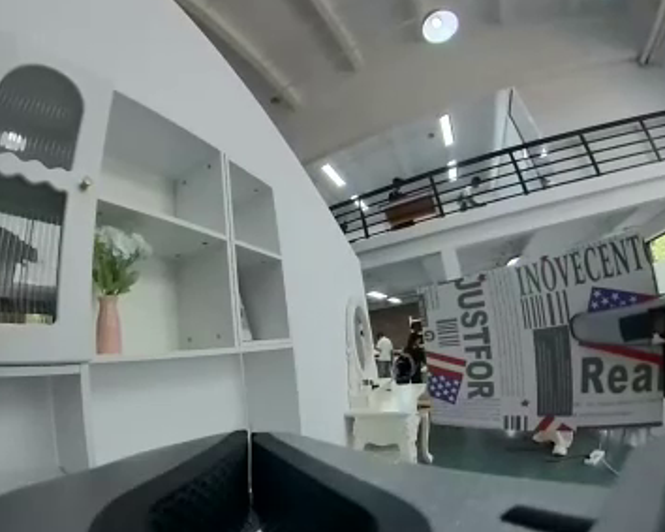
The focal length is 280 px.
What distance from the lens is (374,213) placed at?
203.06 inches

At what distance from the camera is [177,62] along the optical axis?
3.528ft

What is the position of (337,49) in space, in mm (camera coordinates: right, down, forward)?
(287, -3703, 4451)

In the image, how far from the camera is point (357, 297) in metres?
2.614

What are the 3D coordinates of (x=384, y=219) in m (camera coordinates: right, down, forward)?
(0.936, -0.841, 5.281)

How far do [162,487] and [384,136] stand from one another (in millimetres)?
5884

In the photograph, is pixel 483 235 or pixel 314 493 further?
pixel 483 235

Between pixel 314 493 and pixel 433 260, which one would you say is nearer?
pixel 314 493

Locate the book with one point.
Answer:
(562,356)

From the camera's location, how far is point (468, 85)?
462.3 cm

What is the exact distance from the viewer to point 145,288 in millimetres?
693

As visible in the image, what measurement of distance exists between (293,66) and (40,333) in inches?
220.60

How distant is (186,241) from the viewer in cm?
70.3

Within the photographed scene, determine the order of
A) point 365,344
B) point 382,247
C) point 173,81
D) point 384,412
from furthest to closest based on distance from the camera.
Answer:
1. point 382,247
2. point 365,344
3. point 384,412
4. point 173,81

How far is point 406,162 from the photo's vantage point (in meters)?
5.886

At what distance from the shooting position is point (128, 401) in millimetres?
555

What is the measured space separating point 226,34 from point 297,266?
4394mm

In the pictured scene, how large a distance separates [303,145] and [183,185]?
16.146 feet
